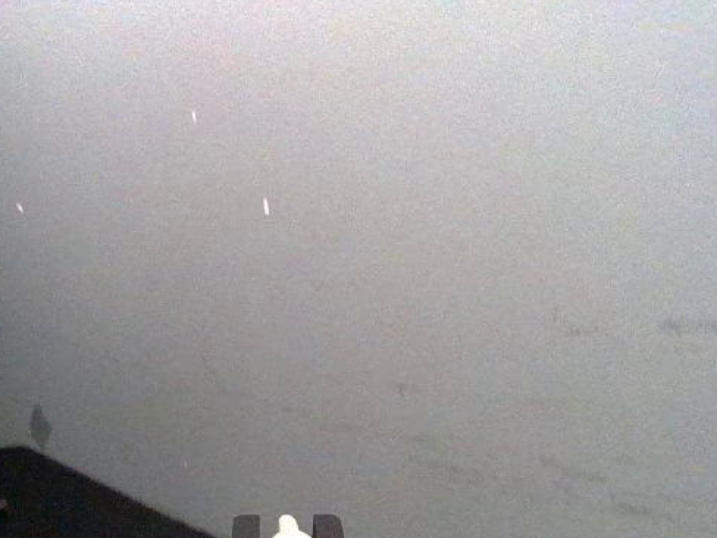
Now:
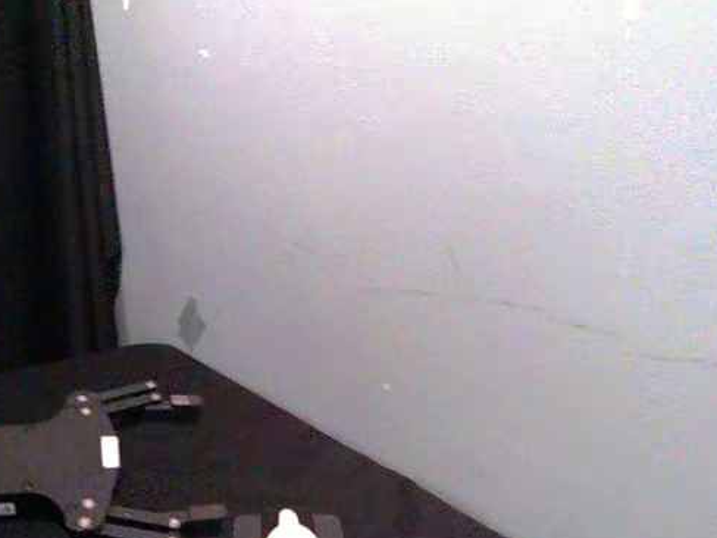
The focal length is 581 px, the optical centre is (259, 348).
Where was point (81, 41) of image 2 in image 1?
out of view
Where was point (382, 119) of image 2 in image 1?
[148, 266]
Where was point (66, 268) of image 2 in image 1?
out of view
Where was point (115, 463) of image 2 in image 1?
out of view
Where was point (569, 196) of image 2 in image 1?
[261, 322]
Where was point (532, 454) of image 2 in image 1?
[279, 503]
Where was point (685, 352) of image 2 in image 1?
[339, 421]
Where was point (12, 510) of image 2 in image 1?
out of view
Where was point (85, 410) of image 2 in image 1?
out of view
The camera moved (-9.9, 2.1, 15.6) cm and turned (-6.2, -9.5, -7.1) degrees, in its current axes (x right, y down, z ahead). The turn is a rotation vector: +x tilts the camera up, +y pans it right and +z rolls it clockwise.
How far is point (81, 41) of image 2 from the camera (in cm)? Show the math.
In image 1: out of view, so can't triangulate
Estimated depth ≈ 79.7 cm
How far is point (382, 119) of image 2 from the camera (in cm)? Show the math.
In image 1: (148, 266)
Lens distortion: small
Without the rotation = (148, 266) rotated by (6.2, 9.5, 7.1) degrees = (259, 195)
Parallax in x = 259 − 382 = -123 px
Pixels from centre = 259 − 259 = 0 px
Depth = (focal length × move right − pixels from centre × move ahead) / parallax = (581 × (-9.9) − 0 × 15.6) / (-123) = (-5751.9 − 0) / (-123) = -5751.9 / (-123) = 46.8 cm
